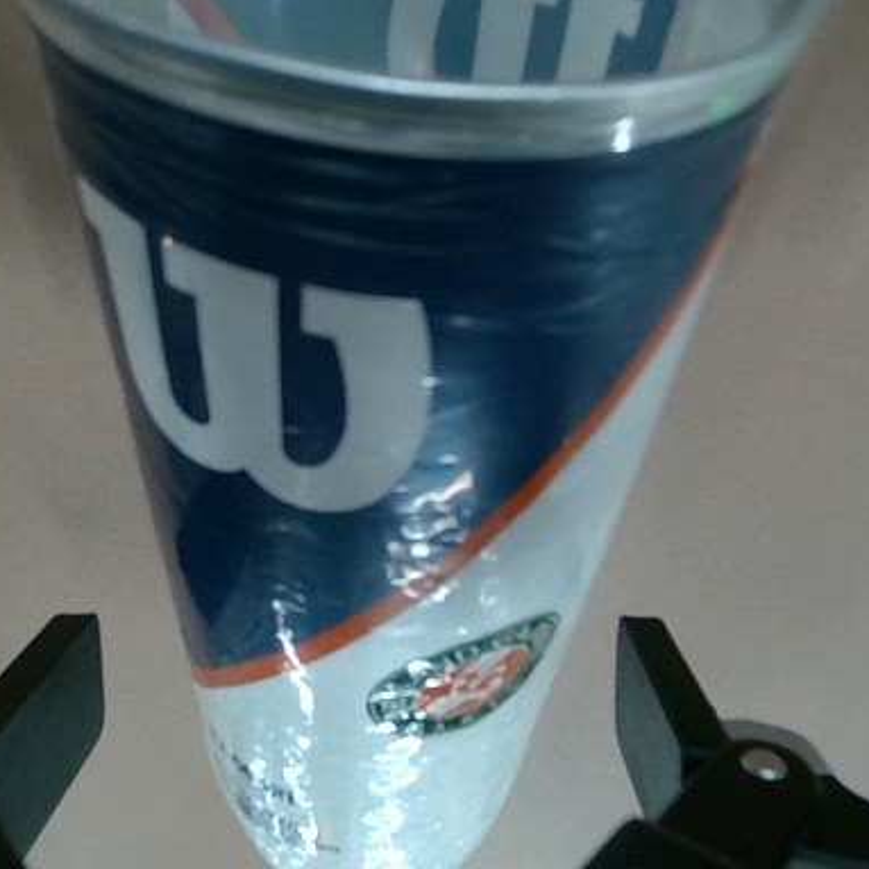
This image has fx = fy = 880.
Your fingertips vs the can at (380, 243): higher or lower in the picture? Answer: Lower
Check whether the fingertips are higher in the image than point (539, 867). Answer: Yes
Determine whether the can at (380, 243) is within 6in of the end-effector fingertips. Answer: Yes
